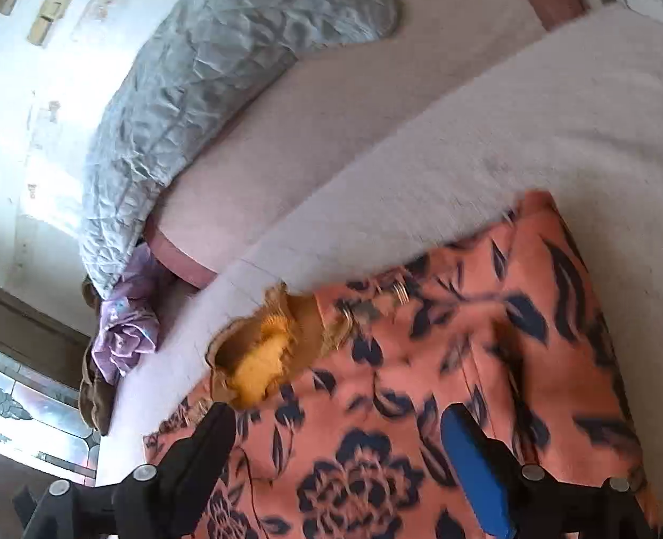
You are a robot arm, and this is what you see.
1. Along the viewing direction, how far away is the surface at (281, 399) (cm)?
21.9
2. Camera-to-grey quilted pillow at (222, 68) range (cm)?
28.6
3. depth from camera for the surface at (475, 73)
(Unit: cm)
30.3
